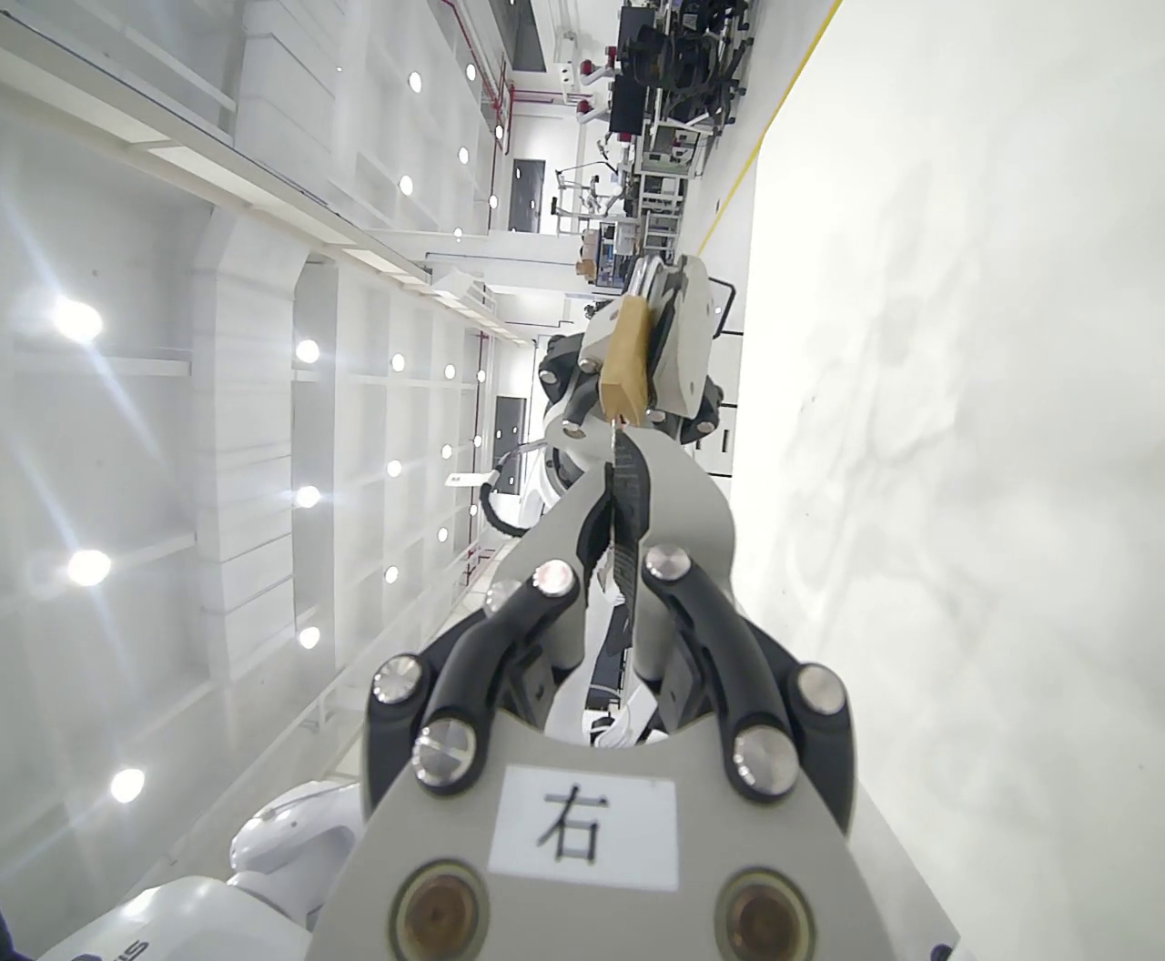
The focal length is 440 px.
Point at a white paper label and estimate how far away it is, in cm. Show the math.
Pixel: (564, 825)
Opposite edges: (497, 819), (677, 837)
Span in the image = √((677 − 497)² + (837 − 819)²) = 181 px
Actual span ≈ 2.2 cm
Distance from the camera = focal length × actual span ÷ span in the image = 440 × 2.2 ÷ 181 = 5.3 cm
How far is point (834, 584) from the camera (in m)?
0.319
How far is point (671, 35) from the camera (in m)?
3.628
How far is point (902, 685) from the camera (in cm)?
23.6
